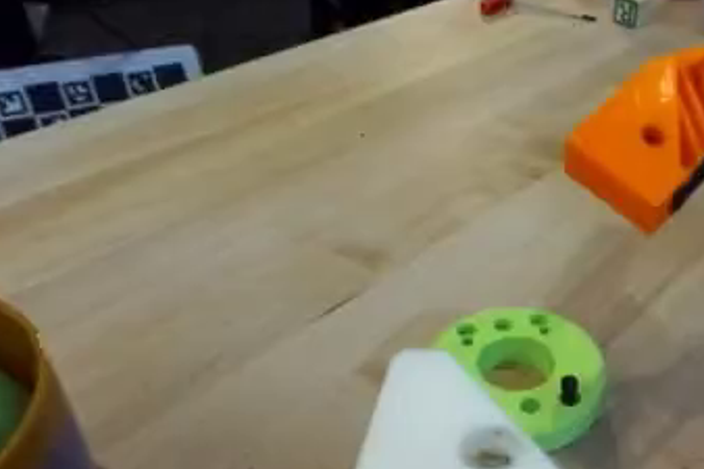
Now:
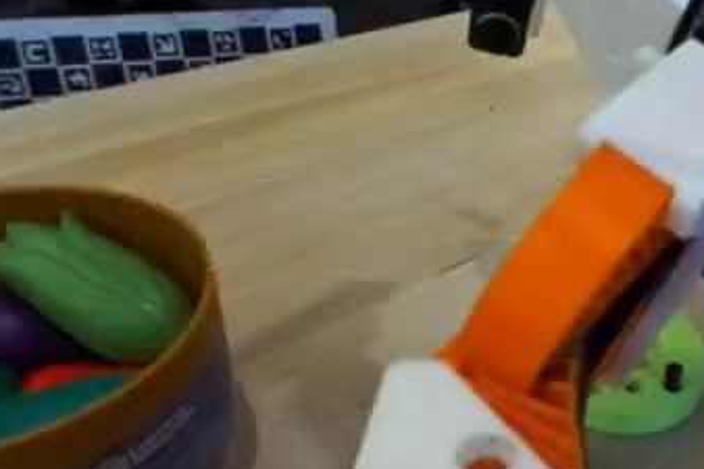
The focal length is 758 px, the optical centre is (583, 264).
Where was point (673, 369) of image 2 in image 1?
[569, 382]
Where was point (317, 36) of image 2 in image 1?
[181, 76]
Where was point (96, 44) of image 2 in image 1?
out of view
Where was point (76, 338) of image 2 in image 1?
out of view
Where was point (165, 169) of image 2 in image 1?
[5, 246]
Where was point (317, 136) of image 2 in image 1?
[175, 188]
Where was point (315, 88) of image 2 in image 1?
[169, 137]
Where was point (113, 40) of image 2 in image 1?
out of view
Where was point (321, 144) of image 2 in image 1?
[180, 196]
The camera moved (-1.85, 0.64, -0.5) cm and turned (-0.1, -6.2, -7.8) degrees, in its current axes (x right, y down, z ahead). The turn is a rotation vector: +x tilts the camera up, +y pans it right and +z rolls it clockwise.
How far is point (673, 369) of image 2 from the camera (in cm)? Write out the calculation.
Same point in image 1: (569, 382)
Lens distortion: small
Without the rotation = (569, 382) rotated by (0.1, 6.2, 7.8) degrees = (635, 384)
Shift in x = 635 - 673 = -38 px
Pixels from centre = 635 - 583 = 52 px
Depth = (focal length · move right - pixels from centre · move ahead) / shift = (758 · (-1.85) - 52 · (-0.5)) / (-38) = (-1402.3 - (-26)) / (-38) = -1376.3 / (-38) = 36.2 cm
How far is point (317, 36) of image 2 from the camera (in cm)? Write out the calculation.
Same point in image 1: (181, 76)
Lens distortion: small
Without the rotation = (181, 76) rotated by (0.1, 6.2, 7.8) degrees = (308, 39)
Shift in x = 308 - 317 = -9 px, too small to triangulate
Depth by eye ≈ 155.2 cm
